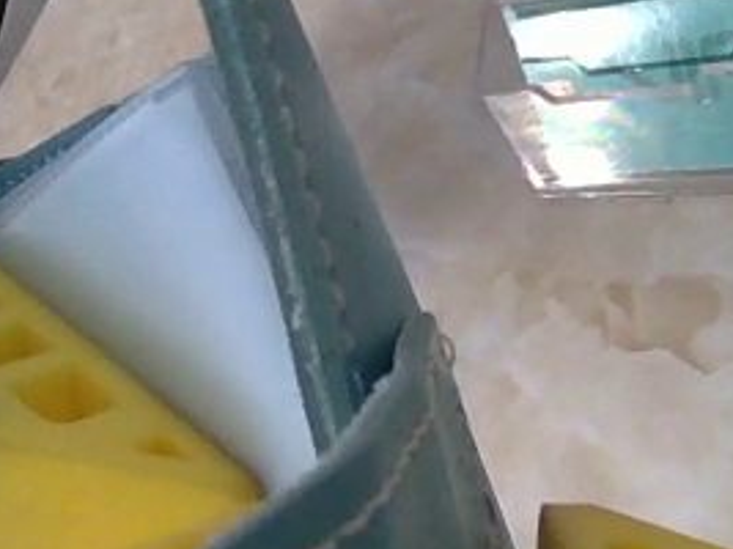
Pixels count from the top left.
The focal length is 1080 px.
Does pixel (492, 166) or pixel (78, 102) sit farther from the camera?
pixel (78, 102)
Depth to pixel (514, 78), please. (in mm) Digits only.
349
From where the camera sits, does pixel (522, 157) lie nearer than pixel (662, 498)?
No.
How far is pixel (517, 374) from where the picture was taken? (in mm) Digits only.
351
